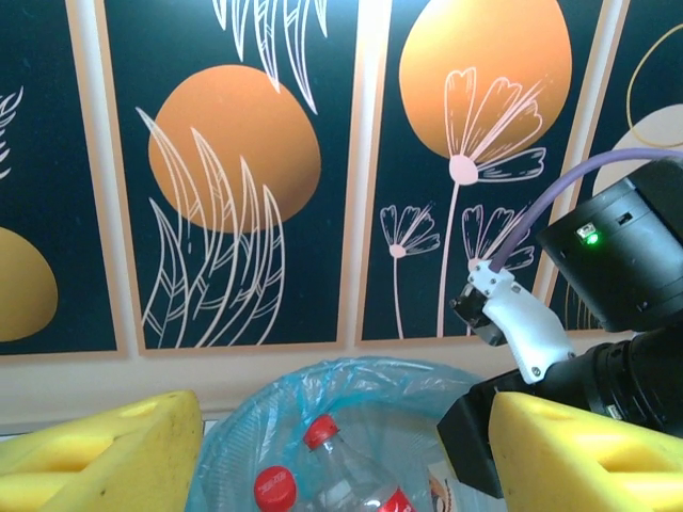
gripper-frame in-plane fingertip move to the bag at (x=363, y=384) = right: 2 cm / down: 19 cm
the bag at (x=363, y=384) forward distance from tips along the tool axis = 21 cm
